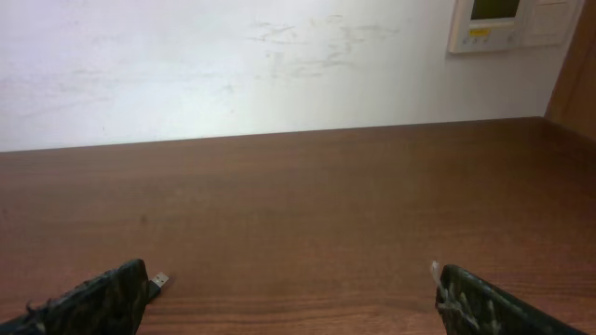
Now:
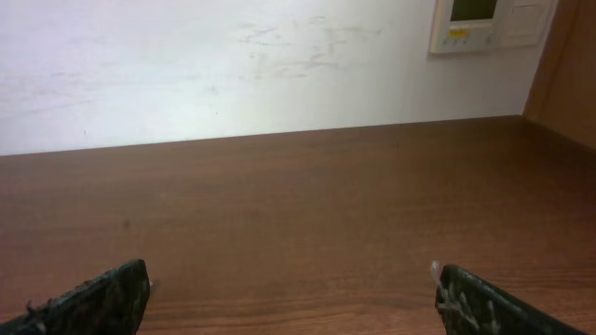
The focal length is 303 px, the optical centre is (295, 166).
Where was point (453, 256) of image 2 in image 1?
[469, 259]
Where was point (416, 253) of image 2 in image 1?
[432, 256]
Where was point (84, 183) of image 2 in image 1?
[102, 178]
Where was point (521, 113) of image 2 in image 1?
[542, 114]
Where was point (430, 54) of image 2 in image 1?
[449, 53]
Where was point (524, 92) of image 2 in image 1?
[547, 93]
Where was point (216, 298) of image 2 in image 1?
[230, 294]
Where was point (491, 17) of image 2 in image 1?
[513, 15]
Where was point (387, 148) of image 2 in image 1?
[403, 149]
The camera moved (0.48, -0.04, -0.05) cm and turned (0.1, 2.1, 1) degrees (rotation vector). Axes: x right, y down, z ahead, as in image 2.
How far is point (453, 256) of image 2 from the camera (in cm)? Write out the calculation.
Same point in image 1: (469, 259)
Lens distortion: small
Corrected for the turn = (469, 259) rotated by (-0.1, -2.1, -1) degrees = (456, 255)
Shift in x = 456 − 453 = 3 px, too small to triangulate
Depth ≈ 32.2 cm
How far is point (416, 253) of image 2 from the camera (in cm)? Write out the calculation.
Same point in image 1: (432, 256)
Lens distortion: small
Corrected for the turn = (432, 256) rotated by (-0.1, -2.1, -1) degrees = (420, 253)
Shift in x = 420 − 416 = 4 px, too small to triangulate
Depth ≈ 32.8 cm
